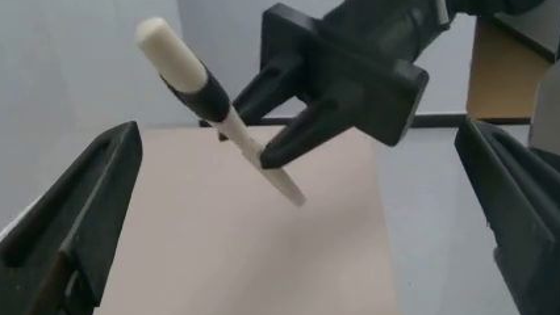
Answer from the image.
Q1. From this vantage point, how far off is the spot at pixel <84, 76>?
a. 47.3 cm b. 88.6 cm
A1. b

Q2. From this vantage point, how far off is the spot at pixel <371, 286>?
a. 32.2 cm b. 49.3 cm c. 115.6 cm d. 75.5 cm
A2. b

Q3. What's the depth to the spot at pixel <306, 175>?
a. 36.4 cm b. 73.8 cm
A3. b

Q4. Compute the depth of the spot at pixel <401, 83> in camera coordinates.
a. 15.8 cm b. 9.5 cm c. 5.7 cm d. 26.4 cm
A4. d

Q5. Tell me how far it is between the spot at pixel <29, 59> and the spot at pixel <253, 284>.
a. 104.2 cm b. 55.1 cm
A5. b

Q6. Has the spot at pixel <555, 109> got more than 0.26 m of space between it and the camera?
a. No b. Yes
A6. b

